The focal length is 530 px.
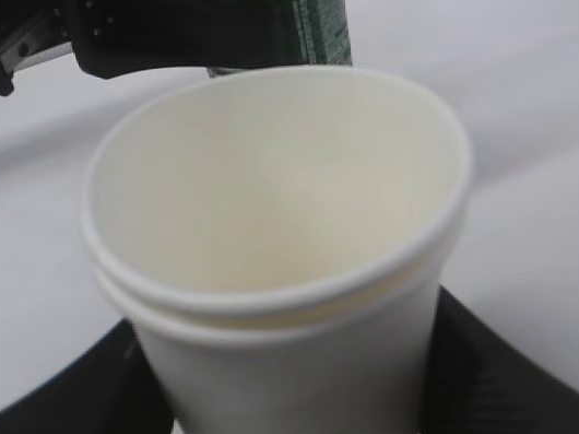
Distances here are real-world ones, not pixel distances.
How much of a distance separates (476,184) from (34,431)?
0.233 meters

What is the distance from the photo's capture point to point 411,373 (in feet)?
0.306

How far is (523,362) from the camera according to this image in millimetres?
83

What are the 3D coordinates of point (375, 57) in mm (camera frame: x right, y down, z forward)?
(70, -130, 430)

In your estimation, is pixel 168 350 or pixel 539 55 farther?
pixel 539 55

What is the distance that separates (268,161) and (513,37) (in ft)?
1.131

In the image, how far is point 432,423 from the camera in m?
0.105

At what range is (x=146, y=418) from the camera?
0.304ft

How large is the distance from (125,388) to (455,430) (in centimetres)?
5.6

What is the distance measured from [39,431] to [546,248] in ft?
0.659

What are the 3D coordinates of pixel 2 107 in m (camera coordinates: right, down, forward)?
(-0.306, -0.117, 0.581)

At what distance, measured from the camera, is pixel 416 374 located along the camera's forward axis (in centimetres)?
9.6

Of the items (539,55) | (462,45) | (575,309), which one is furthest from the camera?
(462,45)

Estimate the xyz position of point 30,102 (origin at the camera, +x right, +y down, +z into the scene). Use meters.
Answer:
(-0.274, -0.122, 0.573)

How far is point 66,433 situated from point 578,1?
47.6 centimetres

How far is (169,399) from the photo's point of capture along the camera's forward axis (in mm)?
97

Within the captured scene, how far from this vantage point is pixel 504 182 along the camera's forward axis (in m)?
0.259

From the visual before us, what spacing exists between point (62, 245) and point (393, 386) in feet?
0.887

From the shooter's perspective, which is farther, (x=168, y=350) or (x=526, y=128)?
(x=526, y=128)

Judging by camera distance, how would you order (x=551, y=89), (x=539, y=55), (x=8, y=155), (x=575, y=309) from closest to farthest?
(x=575, y=309) → (x=551, y=89) → (x=539, y=55) → (x=8, y=155)

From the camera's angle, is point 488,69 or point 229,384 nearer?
point 229,384

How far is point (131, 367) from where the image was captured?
0.285 feet

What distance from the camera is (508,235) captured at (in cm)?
22.9
